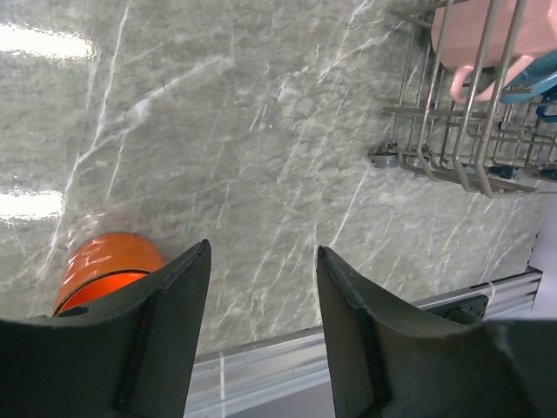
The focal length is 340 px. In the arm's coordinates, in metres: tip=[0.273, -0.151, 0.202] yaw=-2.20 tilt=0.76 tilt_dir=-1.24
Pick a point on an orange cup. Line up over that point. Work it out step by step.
Orange cup: pixel (117, 259)
Spot straight below the gripper: (172, 178)
Offset right in the image ≈ -0.056 m
Offset up in the image ≈ -0.044 m
Image right, in the arm's axes = (cos(yaw), sin(yaw)) = (cos(-2.20), sin(-2.20)) = (-0.589, -0.808)
Image up, in the arm's axes = (-sin(yaw), cos(yaw)) = (0.808, -0.589)
Move = offset right × image right + offset up × image up = -0.056 × (-0.589, -0.808) + (-0.044) × (0.808, -0.589) = (-0.003, 0.071) m
Goal = tip + move = (0.273, -0.151) + (-0.003, 0.071) = (0.270, -0.080) m
Distance to move = √((-0.003)² + 0.071²) = 0.071 m
Lined up already (within 0.02 m)? 0.071 ≥ 0.02, so no
